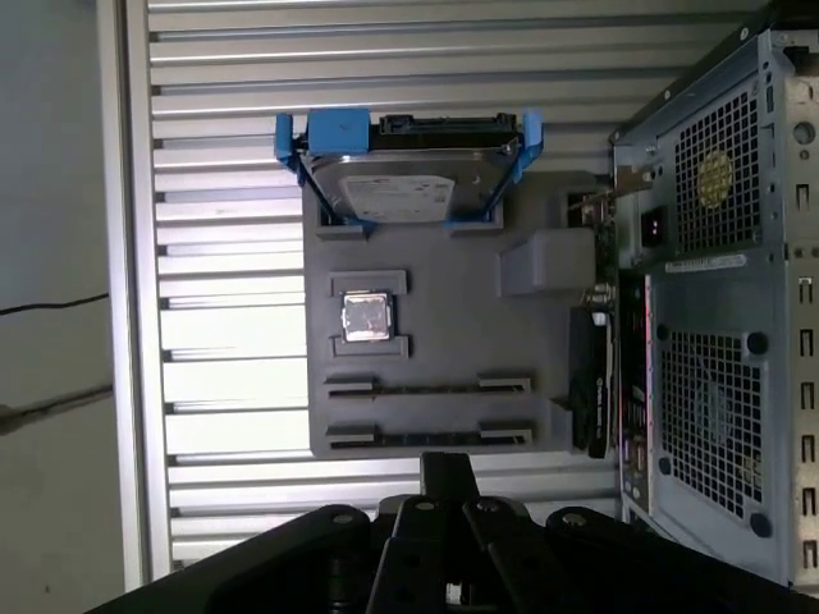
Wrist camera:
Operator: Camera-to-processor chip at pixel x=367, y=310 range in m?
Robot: 0.357 m
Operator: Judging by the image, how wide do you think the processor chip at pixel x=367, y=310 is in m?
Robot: 0.034 m
